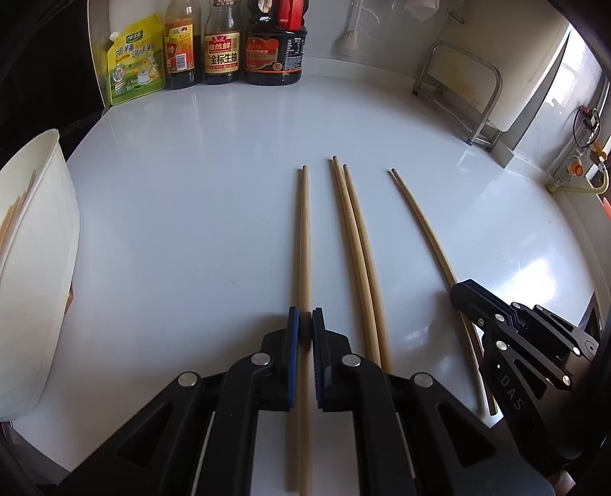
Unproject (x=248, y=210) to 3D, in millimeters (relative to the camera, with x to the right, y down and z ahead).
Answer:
(-42, -34, 167)

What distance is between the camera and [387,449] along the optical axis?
0.04m

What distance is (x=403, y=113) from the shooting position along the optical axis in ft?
1.04

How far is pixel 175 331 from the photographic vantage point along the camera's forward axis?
0.382 ft

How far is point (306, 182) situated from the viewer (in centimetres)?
18.4

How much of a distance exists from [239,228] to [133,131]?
0.802 ft

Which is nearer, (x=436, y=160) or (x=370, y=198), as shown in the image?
(x=370, y=198)

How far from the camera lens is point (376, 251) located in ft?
0.54

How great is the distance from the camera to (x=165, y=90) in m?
0.29

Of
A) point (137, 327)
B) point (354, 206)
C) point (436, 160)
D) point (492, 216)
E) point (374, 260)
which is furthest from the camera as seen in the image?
point (436, 160)

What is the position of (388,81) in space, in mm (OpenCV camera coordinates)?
(188, -393, 393)

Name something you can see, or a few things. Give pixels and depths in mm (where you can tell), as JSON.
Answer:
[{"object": "white plastic tub", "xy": [34, 244]}, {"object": "glossy white countertop", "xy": [191, 191], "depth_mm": 170}, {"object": "sauce bottles", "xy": [223, 42]}]

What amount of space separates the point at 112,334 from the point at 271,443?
0.12 meters

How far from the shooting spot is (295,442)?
0.10m

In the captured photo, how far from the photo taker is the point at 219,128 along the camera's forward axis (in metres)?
0.22

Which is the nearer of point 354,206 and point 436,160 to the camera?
point 354,206

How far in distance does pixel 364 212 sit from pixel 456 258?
91mm

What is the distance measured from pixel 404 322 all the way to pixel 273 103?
0.984 feet
